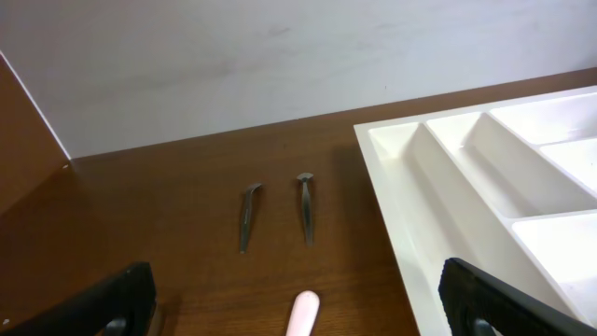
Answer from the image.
Prompt: Which side of the fingers is the pink-handled utensil at (305, 307) on, and how far over in inches? Return JSON. Use signs: + is right.
Response: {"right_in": 0.2}

Prompt: The grey utensil at (245, 225) — how far ahead of the fingertips along the approach axis in inches? Return JSON.
Response: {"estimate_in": 9.1}

Prompt: Given the wrist camera frame, should the end effector be moved up or down to point directly at the pink-handled utensil at (305, 307)? Return JSON.
Response: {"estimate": "down"}

